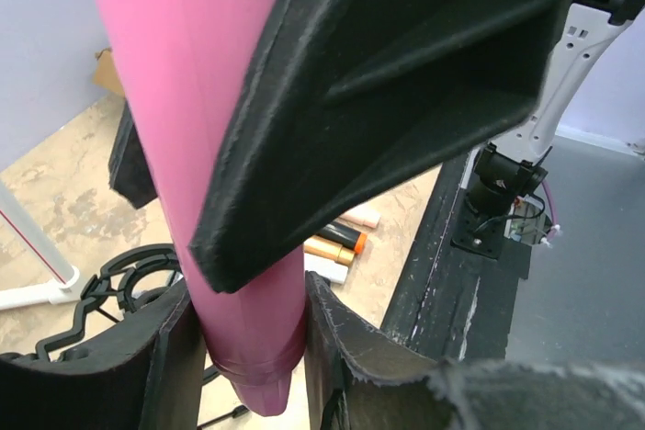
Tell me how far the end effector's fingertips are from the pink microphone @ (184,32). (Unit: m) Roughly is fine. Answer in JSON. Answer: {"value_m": 0.11}
